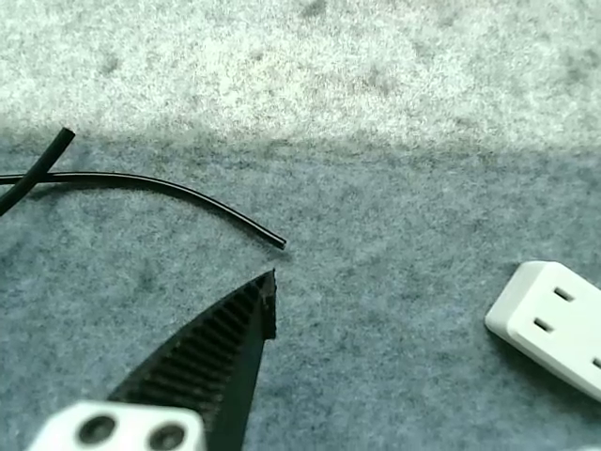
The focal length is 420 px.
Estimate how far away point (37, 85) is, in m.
0.17
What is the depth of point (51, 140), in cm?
16.9
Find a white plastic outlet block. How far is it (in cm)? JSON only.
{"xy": [547, 318], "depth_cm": 13.4}
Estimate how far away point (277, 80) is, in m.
0.17
